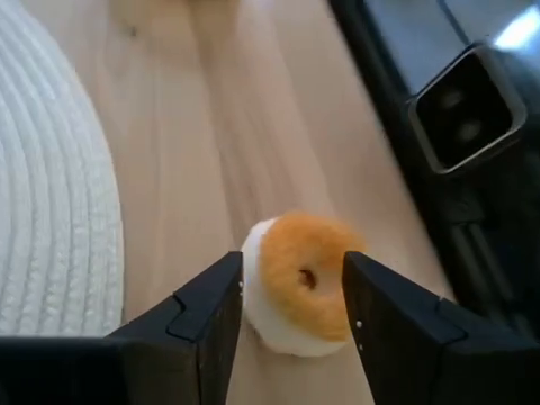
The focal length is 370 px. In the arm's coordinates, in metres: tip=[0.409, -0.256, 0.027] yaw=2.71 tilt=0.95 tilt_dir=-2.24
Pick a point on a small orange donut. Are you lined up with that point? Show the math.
Small orange donut: pixel (306, 242)
Going straight down, the gripper lands at: (288, 273)
Error right in the picture ~ 0.007 m
Error up in the picture ~ 0.012 m
Picture right, in the arm's axes = (cos(yaw), sin(yaw)) = (cos(2.71), sin(2.71)) = (-0.908, 0.418)
Picture up, in the arm's axes = (-sin(yaw), cos(yaw)) = (-0.418, -0.908)
Move = error right * picture right + error up * picture up = 0.007 * (-0.908, 0.418) + 0.012 * (-0.418, -0.908) = (-0.011, -0.008) m
Target = tip + move = (0.409, -0.256) + (-0.011, -0.008) = (0.398, -0.264) m
Distance to move = sqrt((-0.011)**2 + (-0.008)**2) = 0.014 m
Lined up (within 0.02 m)? 0.014 < 0.02, so yes
